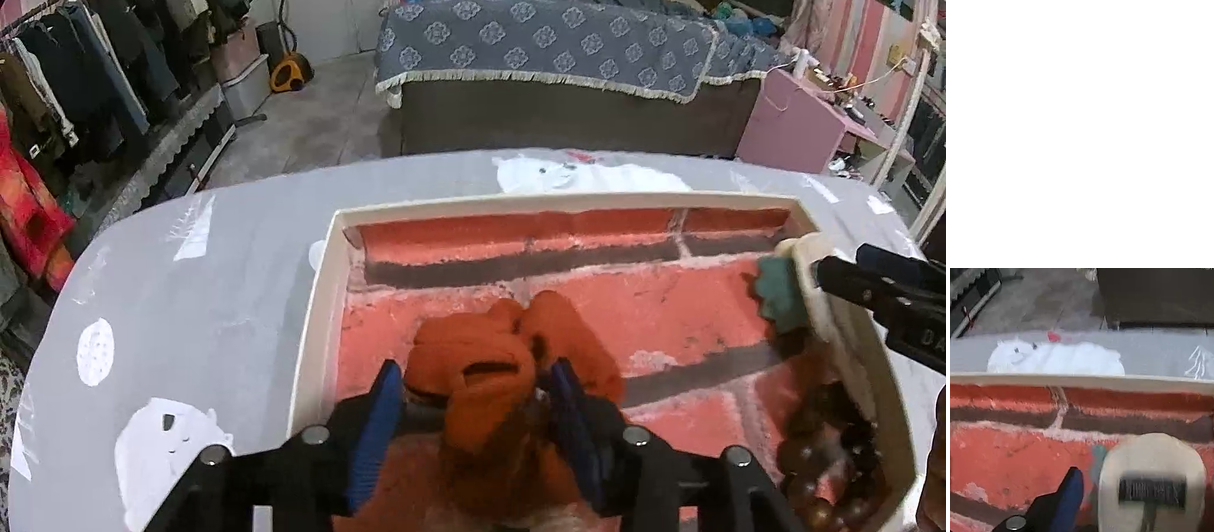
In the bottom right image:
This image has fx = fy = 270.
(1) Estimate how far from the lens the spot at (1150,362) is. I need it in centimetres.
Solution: roughly 22.2 centimetres
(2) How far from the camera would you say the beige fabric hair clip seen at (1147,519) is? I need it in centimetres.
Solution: roughly 11.4 centimetres
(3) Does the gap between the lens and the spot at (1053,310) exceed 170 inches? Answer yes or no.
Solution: no
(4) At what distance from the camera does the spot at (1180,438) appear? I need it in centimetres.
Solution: roughly 16.8 centimetres
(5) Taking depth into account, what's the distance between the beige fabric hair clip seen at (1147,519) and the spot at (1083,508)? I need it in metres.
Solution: roughly 0.054 metres
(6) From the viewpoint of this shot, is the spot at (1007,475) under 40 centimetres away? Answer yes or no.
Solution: yes
